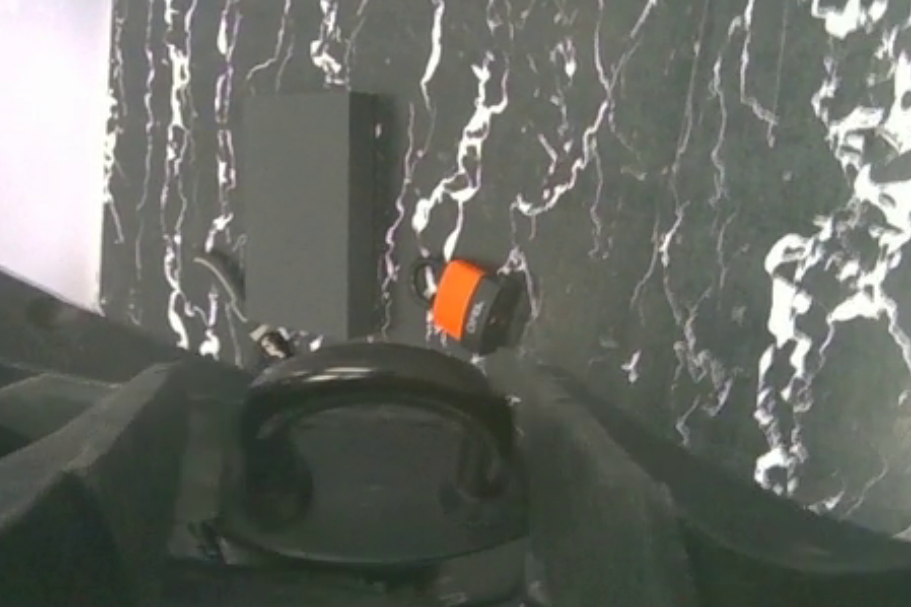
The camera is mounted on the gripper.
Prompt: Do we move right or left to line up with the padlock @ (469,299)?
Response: right

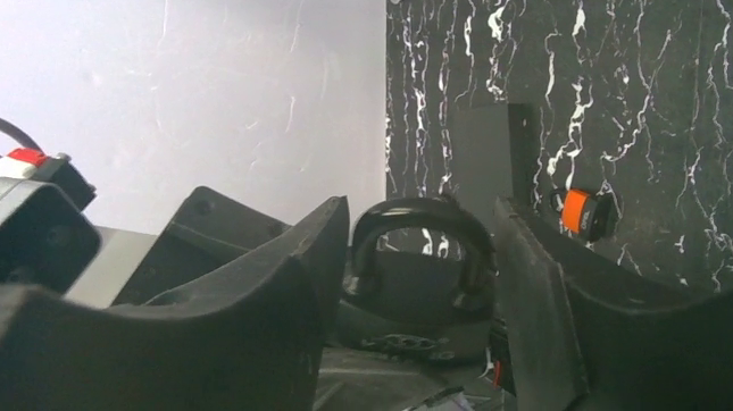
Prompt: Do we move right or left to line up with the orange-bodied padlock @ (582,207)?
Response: right

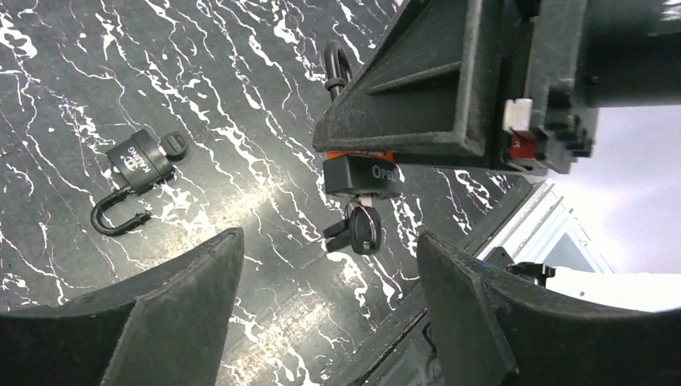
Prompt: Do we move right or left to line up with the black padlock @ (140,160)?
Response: left

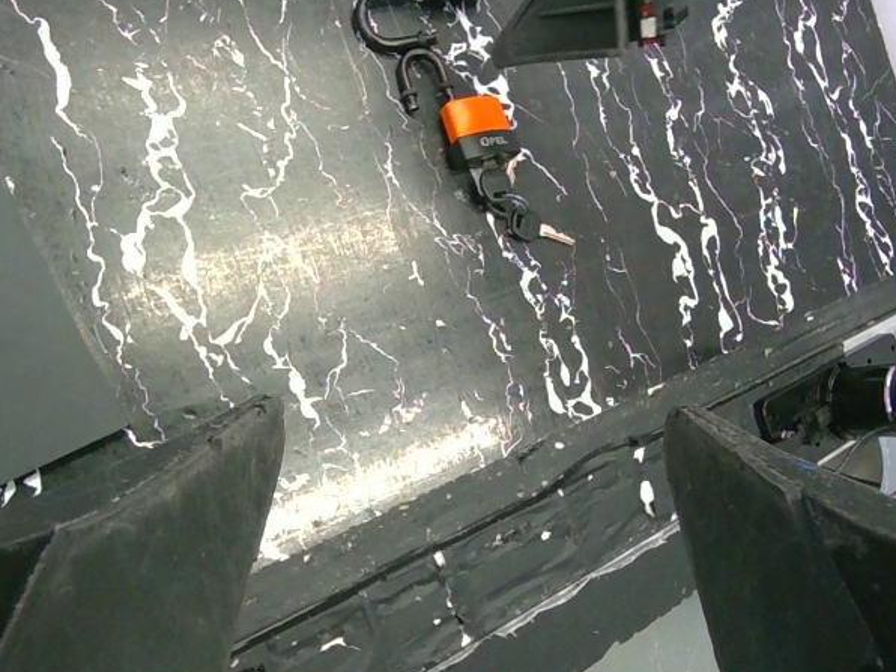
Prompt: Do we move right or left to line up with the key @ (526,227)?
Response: right

